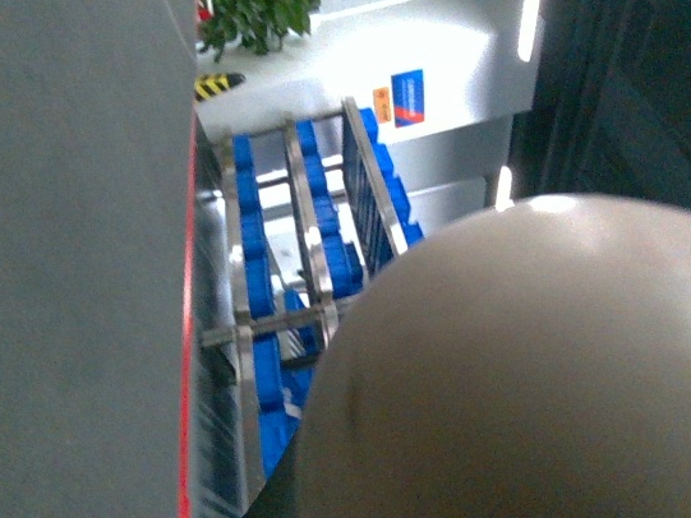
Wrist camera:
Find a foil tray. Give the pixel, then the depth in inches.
This photo doesn't show any foil tray.

How far from the camera would you say pixel x=69, y=156 is? Tell me briefly.
Its depth is about 21.0 in.

Depth comparison between pixel x=1, y=7 and pixel x=413, y=491: which is farther? Tell me briefly.
I think pixel x=1, y=7.

Tell me if the tray at x=534, y=394 is beyond 6 in from the camera.
no

